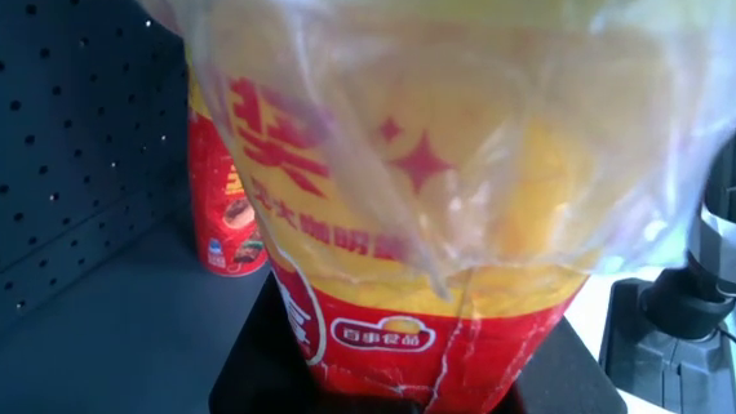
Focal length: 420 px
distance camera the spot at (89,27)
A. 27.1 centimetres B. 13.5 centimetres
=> A.
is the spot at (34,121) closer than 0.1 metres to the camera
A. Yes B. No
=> B.
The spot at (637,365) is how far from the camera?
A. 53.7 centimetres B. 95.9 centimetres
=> A.
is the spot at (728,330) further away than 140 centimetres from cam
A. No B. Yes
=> A.
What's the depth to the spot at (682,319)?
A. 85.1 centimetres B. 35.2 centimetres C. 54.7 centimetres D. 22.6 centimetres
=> C.
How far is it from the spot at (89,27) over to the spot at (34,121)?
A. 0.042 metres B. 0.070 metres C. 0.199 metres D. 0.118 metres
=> B.
